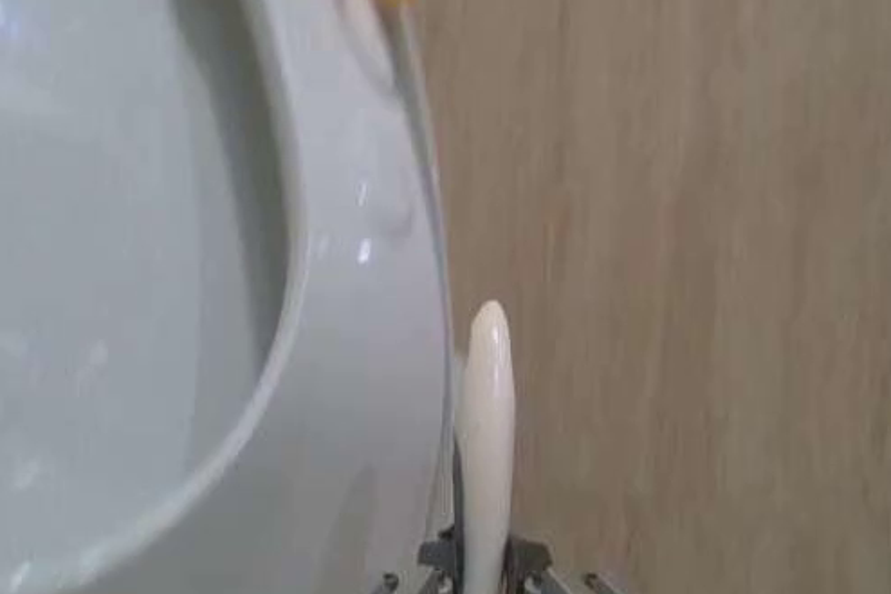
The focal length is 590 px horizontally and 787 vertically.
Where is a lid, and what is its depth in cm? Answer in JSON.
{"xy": [92, 297], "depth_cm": 24.1}
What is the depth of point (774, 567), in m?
0.456
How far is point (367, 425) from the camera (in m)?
0.264
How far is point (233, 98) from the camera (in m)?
0.270
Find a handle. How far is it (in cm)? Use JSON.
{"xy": [486, 439], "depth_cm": 20.7}
